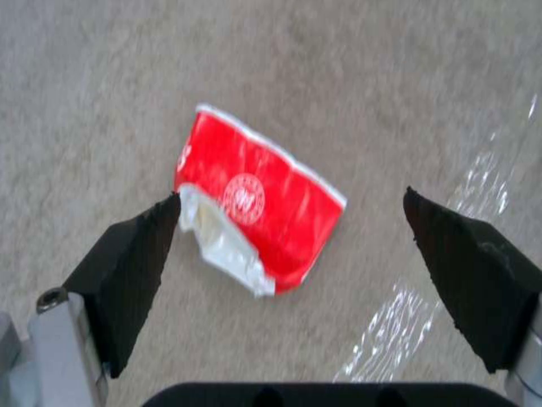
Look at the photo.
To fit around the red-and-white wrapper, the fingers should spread one hundred forty-six millimetres.
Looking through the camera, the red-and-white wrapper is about two hundred forty-eight millimetres away.
